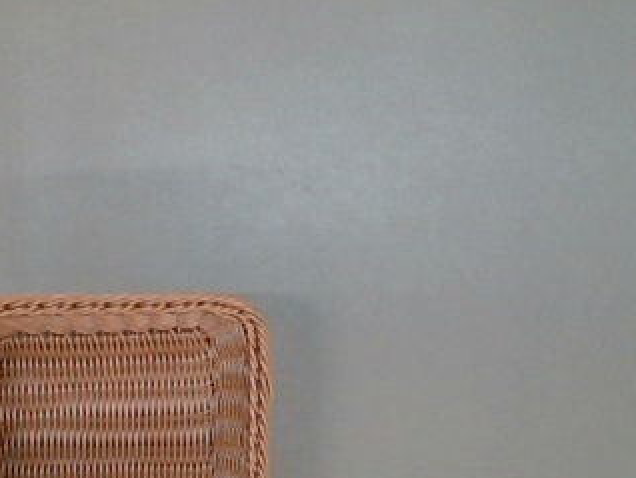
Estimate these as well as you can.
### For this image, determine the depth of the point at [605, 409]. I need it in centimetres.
67.0 centimetres

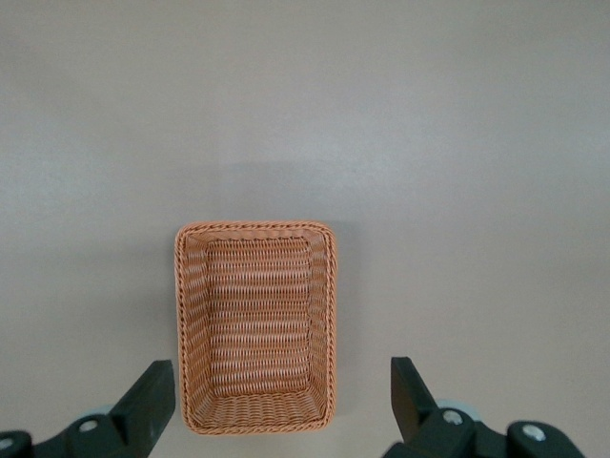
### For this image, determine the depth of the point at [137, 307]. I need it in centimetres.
61.9 centimetres

